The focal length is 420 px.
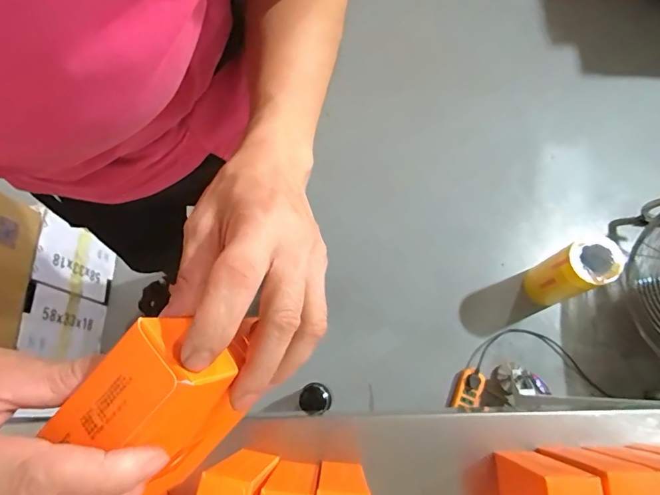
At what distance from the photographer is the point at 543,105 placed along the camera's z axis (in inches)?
53.83

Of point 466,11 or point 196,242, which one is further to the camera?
point 466,11

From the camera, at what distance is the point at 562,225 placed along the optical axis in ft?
4.13

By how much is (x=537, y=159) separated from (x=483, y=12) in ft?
1.84

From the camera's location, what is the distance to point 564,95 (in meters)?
1.35

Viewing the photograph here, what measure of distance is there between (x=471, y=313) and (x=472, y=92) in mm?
769

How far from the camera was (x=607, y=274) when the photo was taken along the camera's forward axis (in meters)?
0.94

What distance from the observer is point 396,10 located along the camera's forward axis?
5.196 ft

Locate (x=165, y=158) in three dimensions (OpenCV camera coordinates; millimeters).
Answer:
(-144, -79, 367)

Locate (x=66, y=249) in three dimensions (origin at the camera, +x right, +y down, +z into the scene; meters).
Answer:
(-0.657, 0.004, 1.040)

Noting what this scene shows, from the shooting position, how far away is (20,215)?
88.3 cm

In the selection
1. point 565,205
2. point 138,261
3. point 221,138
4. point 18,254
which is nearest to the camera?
point 221,138

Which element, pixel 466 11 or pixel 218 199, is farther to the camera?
pixel 466 11

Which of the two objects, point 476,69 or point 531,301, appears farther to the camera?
point 476,69

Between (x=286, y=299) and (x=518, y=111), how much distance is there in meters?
1.44

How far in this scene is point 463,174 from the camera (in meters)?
1.47

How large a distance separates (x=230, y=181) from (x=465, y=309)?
1.23 m

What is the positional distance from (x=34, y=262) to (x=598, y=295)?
4.702 ft

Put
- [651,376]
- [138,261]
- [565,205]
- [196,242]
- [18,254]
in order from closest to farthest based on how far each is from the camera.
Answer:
[196,242], [138,261], [18,254], [651,376], [565,205]

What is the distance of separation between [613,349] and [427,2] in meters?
1.31

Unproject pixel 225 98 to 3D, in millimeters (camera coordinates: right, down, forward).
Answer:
(-93, -134, 374)

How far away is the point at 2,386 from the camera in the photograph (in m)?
0.18

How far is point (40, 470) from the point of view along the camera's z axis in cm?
14.9
